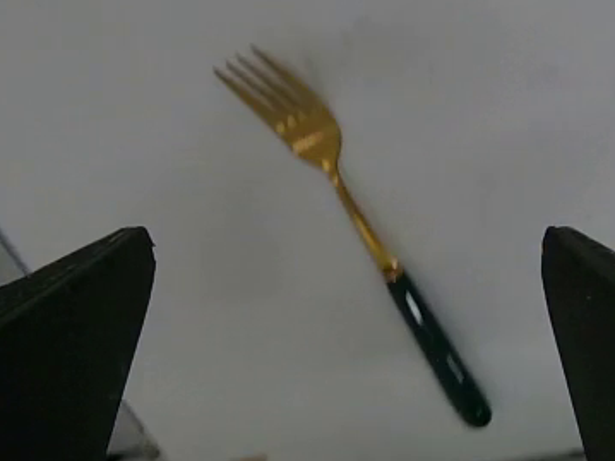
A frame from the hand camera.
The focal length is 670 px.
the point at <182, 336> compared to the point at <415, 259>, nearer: the point at <415, 259>
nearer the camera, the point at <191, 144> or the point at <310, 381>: the point at <191, 144>
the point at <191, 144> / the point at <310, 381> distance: 12.6 centimetres
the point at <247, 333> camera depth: 32.2 centimetres
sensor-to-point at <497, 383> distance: 29.4 centimetres
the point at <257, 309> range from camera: 31.2 centimetres
